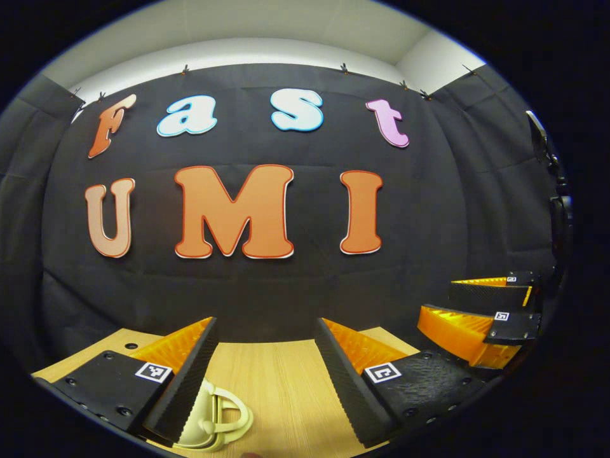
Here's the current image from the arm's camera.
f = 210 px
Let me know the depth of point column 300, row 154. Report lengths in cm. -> 60.7 cm.
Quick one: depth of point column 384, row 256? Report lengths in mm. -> 676 mm.
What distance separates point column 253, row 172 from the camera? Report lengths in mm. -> 567 mm.
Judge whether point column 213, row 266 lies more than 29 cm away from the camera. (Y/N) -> Y.
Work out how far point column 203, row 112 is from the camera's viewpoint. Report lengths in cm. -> 54.4 cm.
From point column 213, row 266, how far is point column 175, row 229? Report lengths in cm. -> 17.2 cm.
